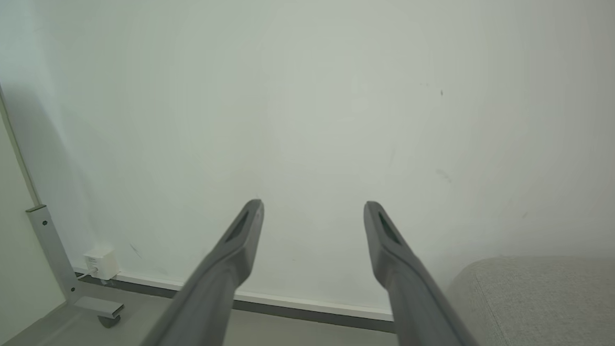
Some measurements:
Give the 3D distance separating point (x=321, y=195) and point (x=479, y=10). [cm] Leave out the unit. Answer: 45.1
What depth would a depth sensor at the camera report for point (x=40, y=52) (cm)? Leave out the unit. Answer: 70.3
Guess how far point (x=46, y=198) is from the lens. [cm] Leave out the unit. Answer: 86.3
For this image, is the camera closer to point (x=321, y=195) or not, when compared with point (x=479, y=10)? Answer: No
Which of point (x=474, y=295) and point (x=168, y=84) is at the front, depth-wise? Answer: point (x=474, y=295)
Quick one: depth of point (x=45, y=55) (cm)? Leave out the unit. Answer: 70.1
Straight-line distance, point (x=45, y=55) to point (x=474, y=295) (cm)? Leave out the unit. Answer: 114.6
